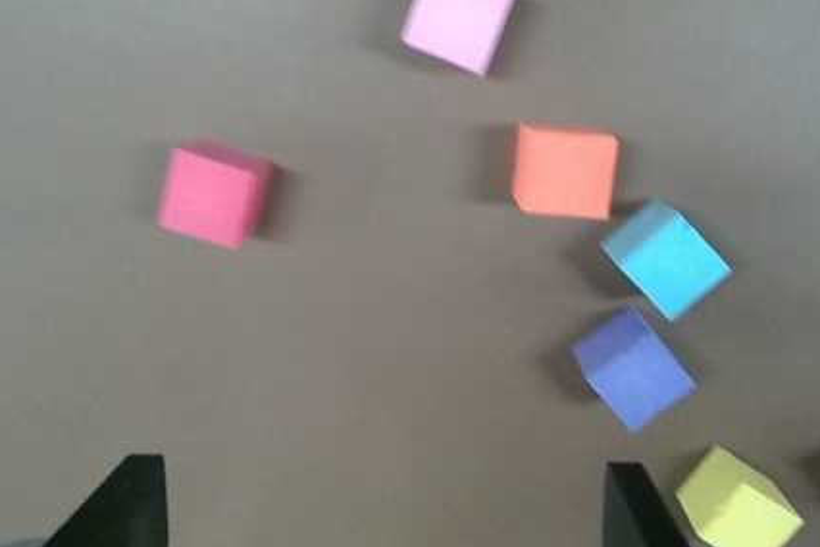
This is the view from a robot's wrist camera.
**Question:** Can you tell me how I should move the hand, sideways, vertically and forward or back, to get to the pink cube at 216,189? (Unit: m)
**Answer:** For the jaws to reach the pink cube at 216,189, they need to travel 0.146 m left, 0.050 m up and 0.377 m forward.

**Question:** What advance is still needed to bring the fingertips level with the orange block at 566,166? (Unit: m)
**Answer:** Along where the gripper points, the separation between its tips and the orange block at 566,166 is 0.374 m.

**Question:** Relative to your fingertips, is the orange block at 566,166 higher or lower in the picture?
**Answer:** The orange block at 566,166 is higher in the picture.

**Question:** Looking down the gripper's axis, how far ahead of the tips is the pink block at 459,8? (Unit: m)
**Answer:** Counting only the direction the gripper points, the pink block at 459,8 is ahead of the jaw tips by 0.360 m.

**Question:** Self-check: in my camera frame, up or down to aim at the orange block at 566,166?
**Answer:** Per the wrist feed, pointing the jaws at the orange block at 566,166 needs a move up.

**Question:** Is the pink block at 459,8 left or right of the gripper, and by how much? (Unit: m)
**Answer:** Measured sideways from the fingers, the position of the pink block at 459,8 is 0.027 m right.

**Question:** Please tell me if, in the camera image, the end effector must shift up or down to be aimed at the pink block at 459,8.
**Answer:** To aim directly at the pink block at 459,8, the end effector must shift, in its own camera frame, up.

